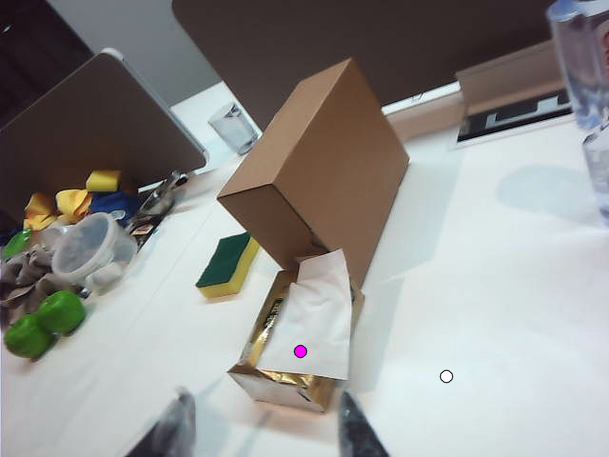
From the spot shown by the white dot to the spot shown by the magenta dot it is 132 millimetres.
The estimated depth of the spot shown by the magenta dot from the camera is 407 millimetres.
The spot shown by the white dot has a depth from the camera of 373 millimetres.
